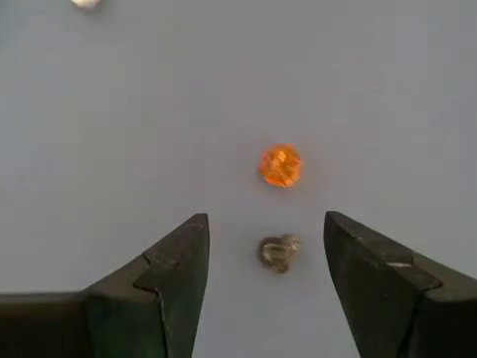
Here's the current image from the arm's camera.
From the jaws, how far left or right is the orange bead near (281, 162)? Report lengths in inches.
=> It's 0.7 in right.
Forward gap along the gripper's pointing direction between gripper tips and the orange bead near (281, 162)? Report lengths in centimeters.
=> 7.7 cm from the fingertips.
